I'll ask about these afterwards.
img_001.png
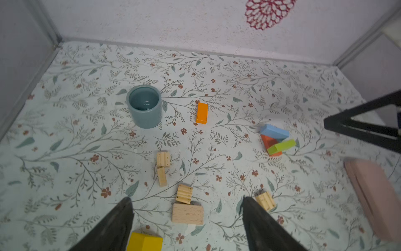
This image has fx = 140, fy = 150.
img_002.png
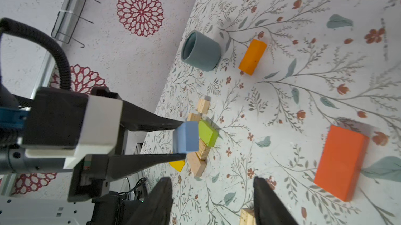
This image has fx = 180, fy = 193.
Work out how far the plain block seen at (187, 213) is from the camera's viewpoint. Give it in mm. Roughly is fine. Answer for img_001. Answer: 266mm
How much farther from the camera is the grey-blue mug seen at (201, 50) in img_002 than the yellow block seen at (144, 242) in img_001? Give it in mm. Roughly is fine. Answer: 170mm
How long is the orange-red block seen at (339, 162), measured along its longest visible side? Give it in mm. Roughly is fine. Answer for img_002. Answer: 60mm
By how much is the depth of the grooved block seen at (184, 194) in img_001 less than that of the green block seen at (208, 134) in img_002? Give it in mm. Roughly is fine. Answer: 73mm
